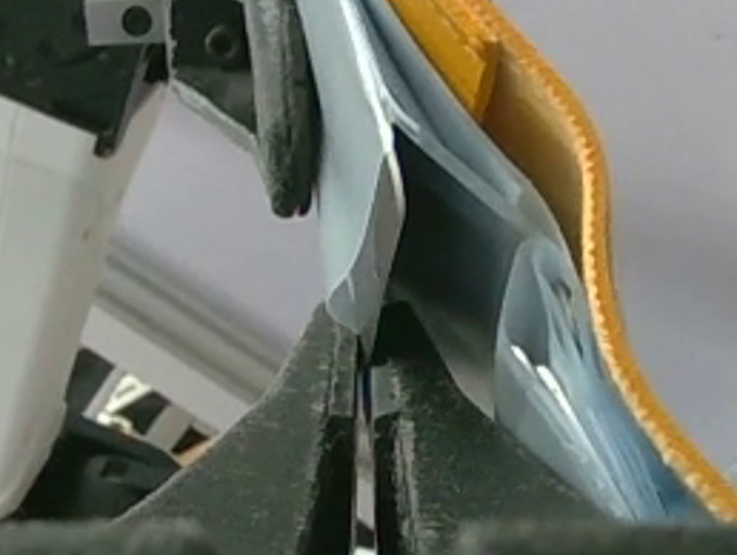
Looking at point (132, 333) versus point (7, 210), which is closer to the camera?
point (7, 210)

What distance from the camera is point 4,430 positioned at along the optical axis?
0.398m

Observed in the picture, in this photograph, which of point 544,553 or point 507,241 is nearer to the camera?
point 544,553

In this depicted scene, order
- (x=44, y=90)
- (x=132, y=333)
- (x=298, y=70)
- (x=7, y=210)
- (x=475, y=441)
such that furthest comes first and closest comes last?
(x=132, y=333), (x=7, y=210), (x=44, y=90), (x=298, y=70), (x=475, y=441)

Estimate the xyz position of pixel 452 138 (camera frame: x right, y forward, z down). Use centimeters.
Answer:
(0.8, 11.2, -1.4)

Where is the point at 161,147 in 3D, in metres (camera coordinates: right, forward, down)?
(-0.132, 0.711, -0.083)

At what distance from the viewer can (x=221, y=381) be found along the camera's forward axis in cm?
77.8

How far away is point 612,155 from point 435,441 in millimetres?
568

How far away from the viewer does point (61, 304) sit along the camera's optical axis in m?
0.369

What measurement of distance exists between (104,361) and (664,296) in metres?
0.416

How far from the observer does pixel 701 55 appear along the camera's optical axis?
1.935 feet

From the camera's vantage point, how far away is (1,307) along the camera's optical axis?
1.197ft

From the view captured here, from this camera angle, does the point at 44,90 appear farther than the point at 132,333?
No

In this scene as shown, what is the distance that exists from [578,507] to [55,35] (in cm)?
25.0

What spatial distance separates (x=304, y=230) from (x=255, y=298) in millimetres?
74

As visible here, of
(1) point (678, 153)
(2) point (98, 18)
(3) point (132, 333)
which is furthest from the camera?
(3) point (132, 333)

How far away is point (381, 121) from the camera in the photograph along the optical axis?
0.115 m

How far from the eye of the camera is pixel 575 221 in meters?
0.106

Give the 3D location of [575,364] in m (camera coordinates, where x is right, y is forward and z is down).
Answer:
(0.020, 0.108, 0.008)

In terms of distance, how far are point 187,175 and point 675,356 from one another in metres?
0.334

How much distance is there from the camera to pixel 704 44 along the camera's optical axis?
1.922ft

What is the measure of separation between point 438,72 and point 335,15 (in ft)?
0.056

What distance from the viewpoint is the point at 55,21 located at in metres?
0.294
